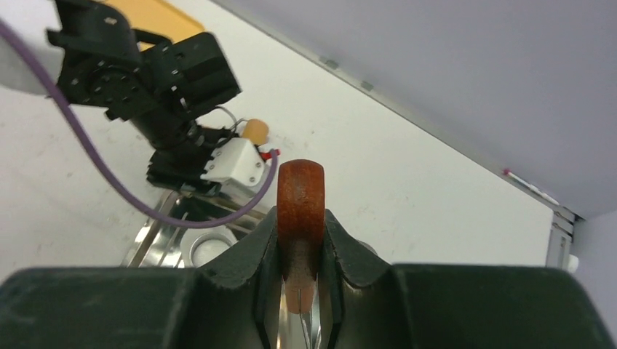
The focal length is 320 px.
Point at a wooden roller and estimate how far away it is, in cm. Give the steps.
Location: (300, 199)
Opposite edges: (278, 236), (323, 236)
Apparent size = 323 - 278 = 45 px
Actual size ≈ 1.5 cm
Depth = focal length × actual size / apparent size = 320 × 1.5 / 45 = 10.7 cm
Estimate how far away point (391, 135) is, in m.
0.629
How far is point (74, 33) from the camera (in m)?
0.221
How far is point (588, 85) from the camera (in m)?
0.473
